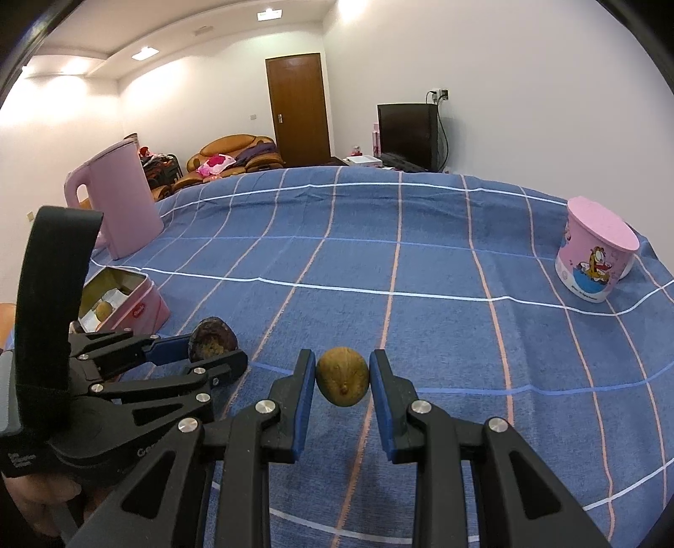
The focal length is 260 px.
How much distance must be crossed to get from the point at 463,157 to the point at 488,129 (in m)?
0.287

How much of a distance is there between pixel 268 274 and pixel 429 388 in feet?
0.625

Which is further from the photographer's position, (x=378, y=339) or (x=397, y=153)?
(x=397, y=153)

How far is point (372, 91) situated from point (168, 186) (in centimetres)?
291.6

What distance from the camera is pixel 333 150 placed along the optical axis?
3.990 metres

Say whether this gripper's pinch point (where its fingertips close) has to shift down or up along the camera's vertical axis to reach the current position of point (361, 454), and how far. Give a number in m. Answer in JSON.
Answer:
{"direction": "down", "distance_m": 0.053}

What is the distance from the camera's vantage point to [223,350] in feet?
0.531

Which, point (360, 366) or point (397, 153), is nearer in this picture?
point (360, 366)

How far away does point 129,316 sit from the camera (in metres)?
0.176

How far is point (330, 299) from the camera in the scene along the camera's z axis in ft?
0.738

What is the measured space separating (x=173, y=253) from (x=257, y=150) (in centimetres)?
335.4

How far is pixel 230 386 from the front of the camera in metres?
0.161

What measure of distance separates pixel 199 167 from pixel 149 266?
3.431 m

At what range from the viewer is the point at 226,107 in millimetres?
3036

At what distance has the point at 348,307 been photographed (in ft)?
0.703

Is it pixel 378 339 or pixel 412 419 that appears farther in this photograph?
pixel 378 339

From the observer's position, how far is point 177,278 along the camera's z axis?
277mm

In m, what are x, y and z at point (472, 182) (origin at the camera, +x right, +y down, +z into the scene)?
(0.178, -0.144, 0.294)

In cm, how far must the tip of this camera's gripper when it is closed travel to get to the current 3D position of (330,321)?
7.6

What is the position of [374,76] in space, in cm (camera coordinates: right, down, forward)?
(33.4, -204.8, 184.6)

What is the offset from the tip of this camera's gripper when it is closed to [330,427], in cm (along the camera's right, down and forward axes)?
(-0.7, 4.3, 0.6)

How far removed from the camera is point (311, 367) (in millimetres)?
107

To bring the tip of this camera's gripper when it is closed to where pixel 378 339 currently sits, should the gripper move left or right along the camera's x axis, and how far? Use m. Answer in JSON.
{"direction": "right", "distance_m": 0.027}

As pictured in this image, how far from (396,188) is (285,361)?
25.4cm

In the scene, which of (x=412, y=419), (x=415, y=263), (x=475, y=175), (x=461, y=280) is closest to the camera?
(x=412, y=419)

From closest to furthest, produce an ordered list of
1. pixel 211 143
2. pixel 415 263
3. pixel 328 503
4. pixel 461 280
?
pixel 328 503 → pixel 461 280 → pixel 415 263 → pixel 211 143

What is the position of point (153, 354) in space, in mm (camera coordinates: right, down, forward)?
(-126, 44, 138)
